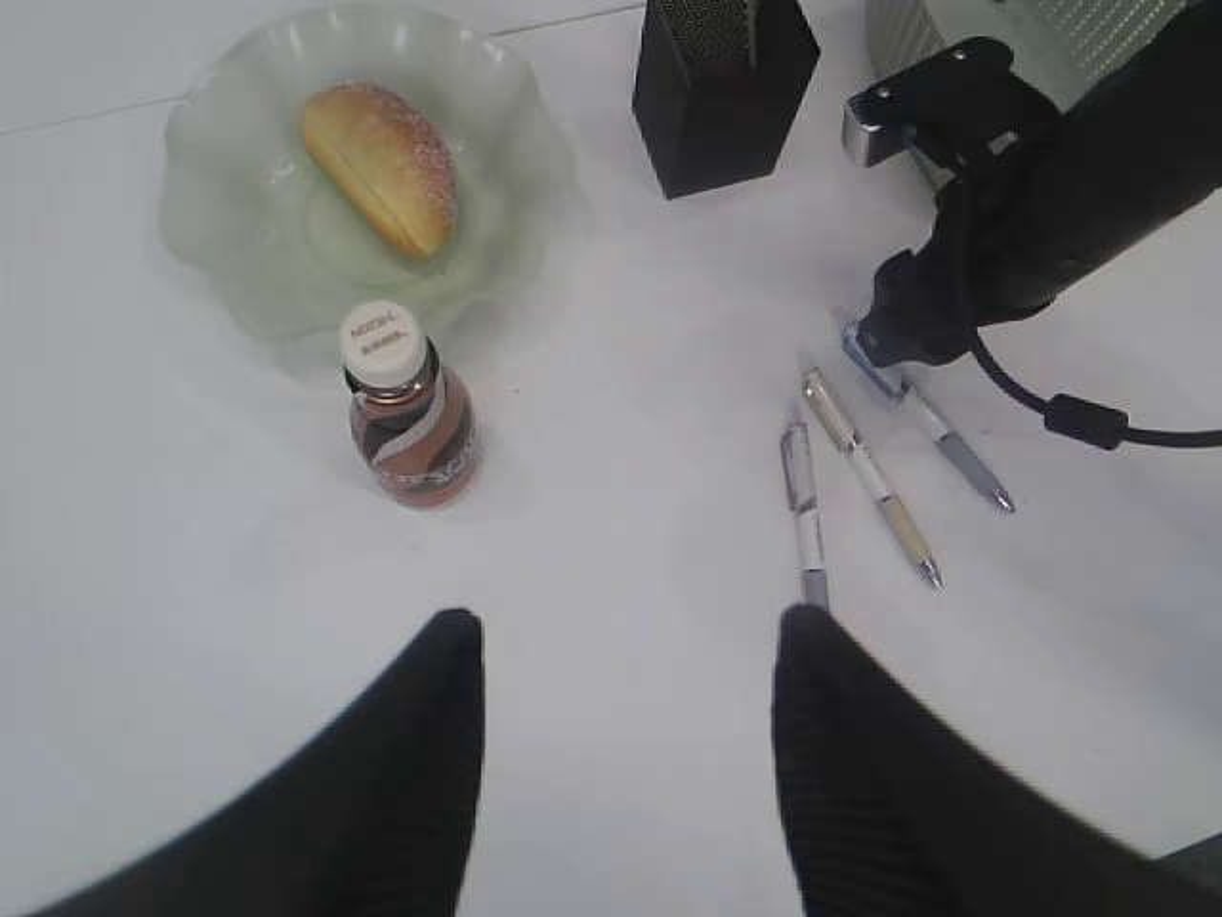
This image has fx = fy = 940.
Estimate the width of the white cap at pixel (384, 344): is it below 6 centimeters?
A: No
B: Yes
B
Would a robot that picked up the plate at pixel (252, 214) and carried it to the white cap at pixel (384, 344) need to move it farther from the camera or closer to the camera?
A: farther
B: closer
B
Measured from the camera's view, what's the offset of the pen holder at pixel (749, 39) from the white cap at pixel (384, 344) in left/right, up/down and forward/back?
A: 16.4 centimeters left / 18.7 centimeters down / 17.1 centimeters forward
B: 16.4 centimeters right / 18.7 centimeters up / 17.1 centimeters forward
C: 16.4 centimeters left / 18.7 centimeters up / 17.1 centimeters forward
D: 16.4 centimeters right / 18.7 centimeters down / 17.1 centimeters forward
B
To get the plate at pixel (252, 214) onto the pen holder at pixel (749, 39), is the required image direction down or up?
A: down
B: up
B
